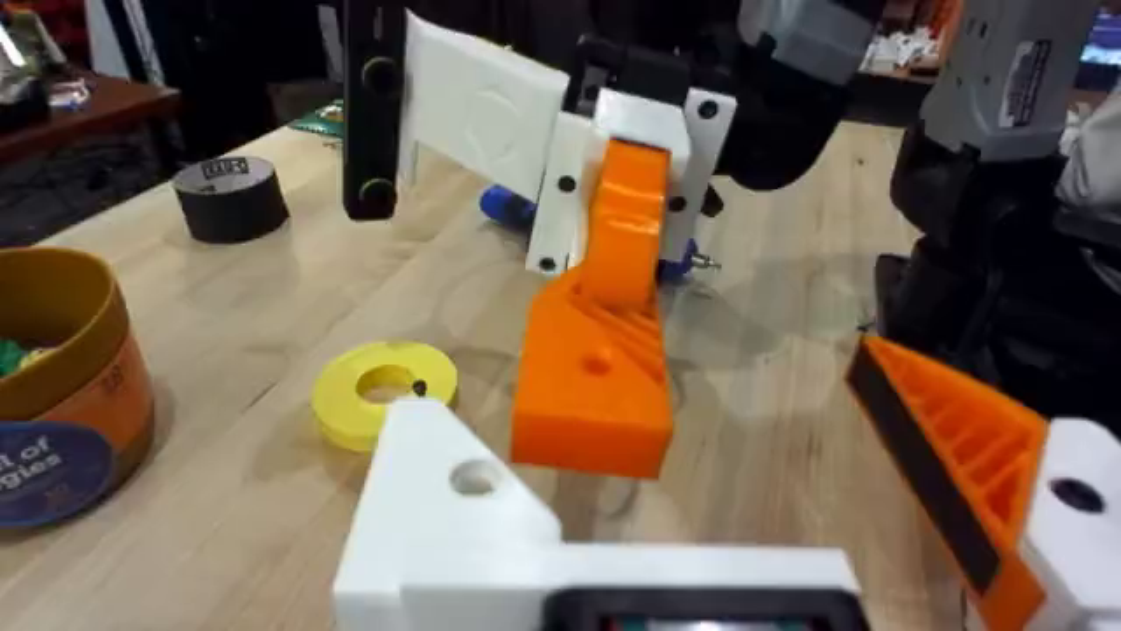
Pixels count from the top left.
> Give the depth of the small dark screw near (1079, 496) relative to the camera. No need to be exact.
144 mm
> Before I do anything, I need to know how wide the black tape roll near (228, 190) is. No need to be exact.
81 mm
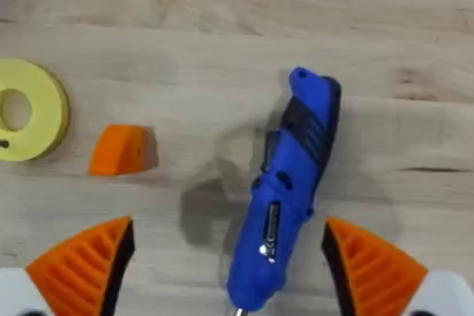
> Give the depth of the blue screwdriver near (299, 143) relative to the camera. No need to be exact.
337 mm
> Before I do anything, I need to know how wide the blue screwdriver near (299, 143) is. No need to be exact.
53 mm
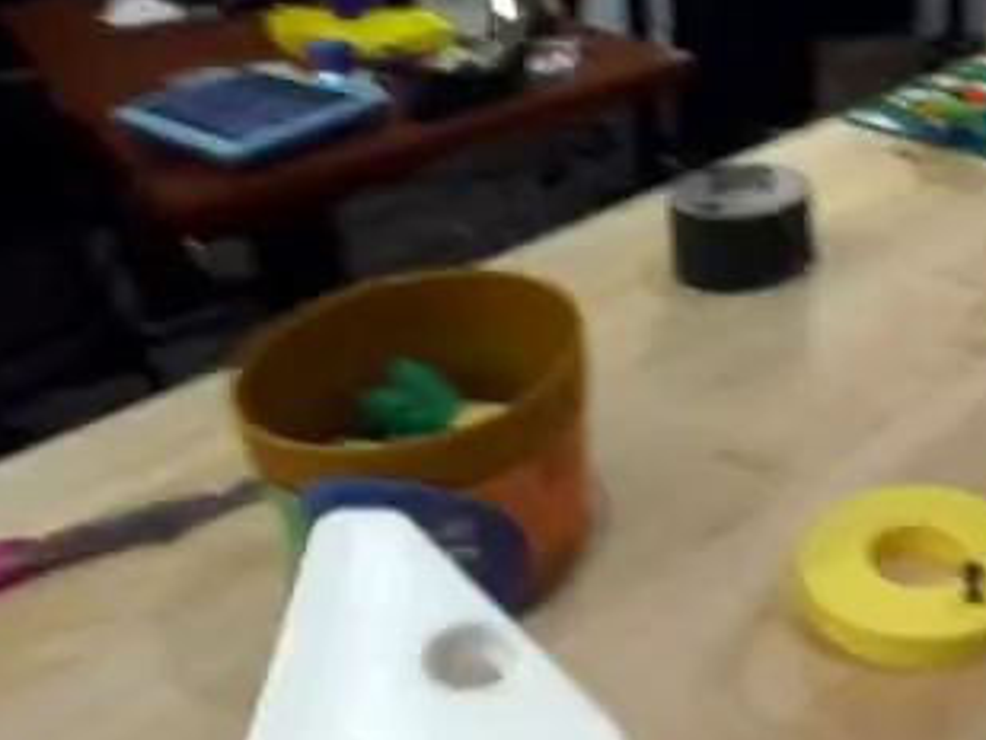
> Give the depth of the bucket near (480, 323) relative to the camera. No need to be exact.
520 mm
